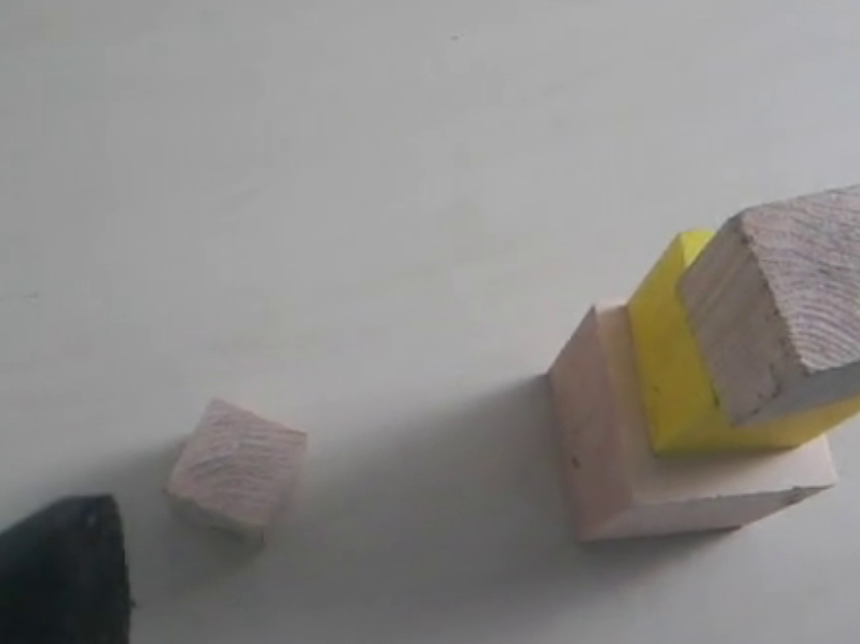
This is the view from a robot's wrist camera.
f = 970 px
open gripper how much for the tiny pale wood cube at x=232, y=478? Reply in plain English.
Something like 1.6 inches.

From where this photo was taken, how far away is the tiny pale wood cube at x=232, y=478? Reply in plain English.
About 14.0 inches from the camera.

